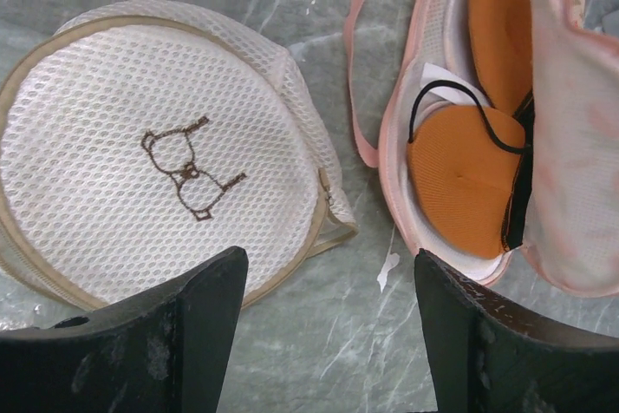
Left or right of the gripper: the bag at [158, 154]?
left

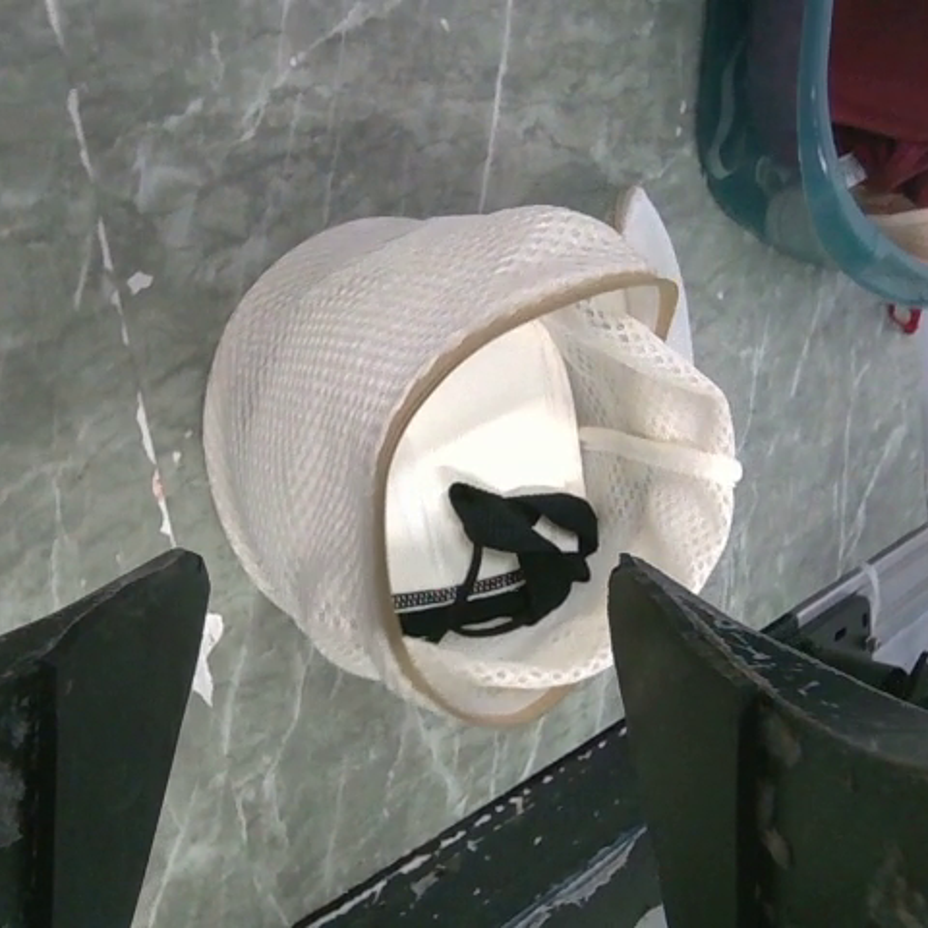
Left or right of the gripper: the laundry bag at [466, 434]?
right

